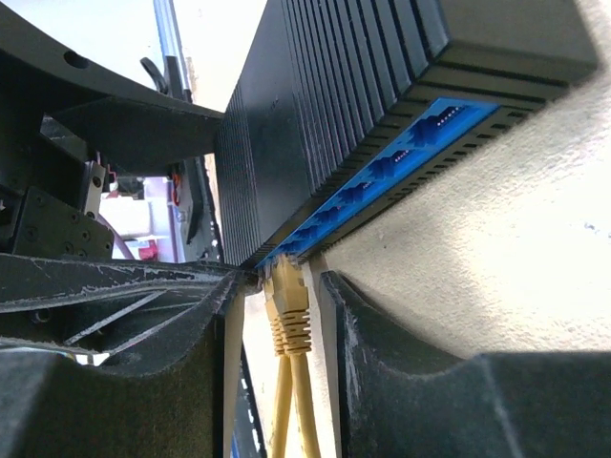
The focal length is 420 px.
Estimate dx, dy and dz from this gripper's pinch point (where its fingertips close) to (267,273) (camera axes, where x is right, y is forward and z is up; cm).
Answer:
(-0.6, 0.6, 1.2)

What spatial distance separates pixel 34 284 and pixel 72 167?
0.089 m

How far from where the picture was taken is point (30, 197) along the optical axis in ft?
0.517

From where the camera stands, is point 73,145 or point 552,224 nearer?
point 552,224

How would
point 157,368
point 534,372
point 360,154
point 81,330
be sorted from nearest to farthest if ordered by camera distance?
point 534,372
point 157,368
point 360,154
point 81,330

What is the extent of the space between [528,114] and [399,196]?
0.039 m

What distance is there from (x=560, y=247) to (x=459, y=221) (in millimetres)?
24

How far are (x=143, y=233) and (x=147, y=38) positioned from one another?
35.1 centimetres

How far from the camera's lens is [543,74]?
2.56 inches

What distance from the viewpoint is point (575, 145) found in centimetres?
7.1

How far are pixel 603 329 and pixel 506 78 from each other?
0.043 metres

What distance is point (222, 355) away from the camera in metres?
0.091

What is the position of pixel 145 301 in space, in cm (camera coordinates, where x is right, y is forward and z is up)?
(-6.1, 15.5, -2.8)

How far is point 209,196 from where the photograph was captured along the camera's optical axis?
348 millimetres

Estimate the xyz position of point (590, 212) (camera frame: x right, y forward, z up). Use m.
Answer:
(0.047, 0.070, 0.003)

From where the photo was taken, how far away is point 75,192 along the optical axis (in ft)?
0.637

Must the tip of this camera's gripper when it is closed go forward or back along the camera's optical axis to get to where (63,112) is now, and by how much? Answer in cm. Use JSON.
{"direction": "forward", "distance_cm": 2.1}

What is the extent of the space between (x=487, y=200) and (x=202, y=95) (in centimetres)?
29.9

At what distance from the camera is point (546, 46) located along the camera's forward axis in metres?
0.062

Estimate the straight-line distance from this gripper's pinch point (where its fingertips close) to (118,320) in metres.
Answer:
0.075

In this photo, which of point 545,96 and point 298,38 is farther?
point 298,38

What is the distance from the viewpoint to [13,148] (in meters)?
0.155

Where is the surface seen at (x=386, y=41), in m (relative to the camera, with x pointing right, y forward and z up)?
(0.013, 0.070, 0.031)

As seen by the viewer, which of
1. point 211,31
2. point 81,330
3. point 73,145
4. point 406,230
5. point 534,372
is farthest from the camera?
point 211,31

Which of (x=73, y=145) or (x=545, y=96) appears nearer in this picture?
(x=545, y=96)

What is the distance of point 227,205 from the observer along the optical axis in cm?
17.0

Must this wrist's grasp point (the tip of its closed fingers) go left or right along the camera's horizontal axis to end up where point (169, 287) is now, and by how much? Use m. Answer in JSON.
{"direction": "left", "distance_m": 0.040}
